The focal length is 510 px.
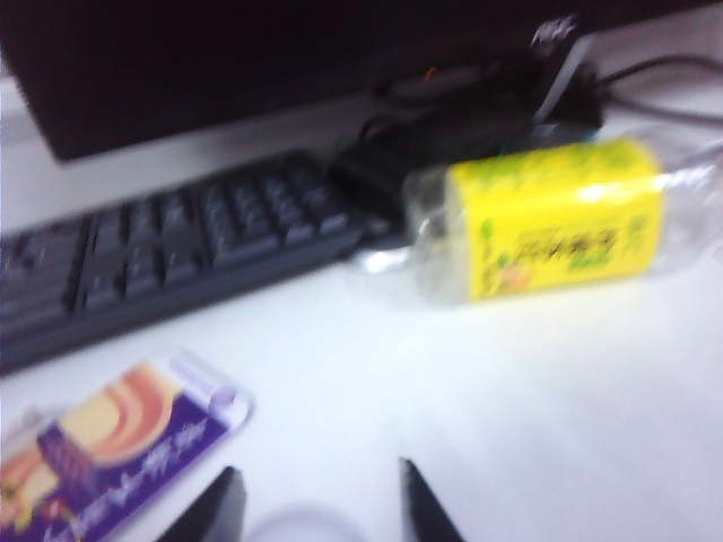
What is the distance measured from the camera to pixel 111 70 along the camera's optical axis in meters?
0.24

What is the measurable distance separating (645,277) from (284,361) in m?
0.18

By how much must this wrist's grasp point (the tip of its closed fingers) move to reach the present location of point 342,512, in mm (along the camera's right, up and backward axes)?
(0, -43, -79)

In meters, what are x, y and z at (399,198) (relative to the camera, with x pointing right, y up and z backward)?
(0.017, 0.044, -0.301)

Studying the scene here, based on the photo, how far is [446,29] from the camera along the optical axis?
0.27 m

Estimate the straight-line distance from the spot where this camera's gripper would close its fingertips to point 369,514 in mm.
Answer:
89

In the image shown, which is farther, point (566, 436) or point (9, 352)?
point (9, 352)

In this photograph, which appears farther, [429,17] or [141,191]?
[141,191]

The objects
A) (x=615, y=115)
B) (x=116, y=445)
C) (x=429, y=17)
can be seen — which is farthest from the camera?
(x=615, y=115)

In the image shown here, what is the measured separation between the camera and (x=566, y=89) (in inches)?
15.52

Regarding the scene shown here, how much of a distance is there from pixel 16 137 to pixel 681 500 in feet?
1.28

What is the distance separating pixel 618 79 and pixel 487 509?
397 millimetres

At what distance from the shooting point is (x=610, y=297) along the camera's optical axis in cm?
23.9

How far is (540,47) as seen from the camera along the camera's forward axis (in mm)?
293

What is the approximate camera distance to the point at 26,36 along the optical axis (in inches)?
8.80

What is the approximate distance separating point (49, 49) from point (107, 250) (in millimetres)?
108

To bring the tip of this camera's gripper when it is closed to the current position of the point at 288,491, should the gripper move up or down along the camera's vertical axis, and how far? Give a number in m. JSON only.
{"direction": "down", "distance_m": 0.040}

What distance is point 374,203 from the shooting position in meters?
0.31

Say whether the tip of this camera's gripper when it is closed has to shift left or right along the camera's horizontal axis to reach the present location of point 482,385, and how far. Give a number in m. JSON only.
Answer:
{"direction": "right", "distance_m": 0.055}

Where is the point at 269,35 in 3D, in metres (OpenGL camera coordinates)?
(-0.049, 0.115, -0.249)

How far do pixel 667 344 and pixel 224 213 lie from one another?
0.24m

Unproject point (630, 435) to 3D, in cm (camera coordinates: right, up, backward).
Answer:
(9.1, -5.7, -18.1)

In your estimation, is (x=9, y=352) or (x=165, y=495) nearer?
(x=165, y=495)

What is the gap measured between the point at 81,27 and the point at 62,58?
0.054 ft

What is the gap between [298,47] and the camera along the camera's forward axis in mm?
256

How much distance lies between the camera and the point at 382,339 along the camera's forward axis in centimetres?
23.8

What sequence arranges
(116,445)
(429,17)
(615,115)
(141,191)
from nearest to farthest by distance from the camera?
(116,445)
(429,17)
(141,191)
(615,115)
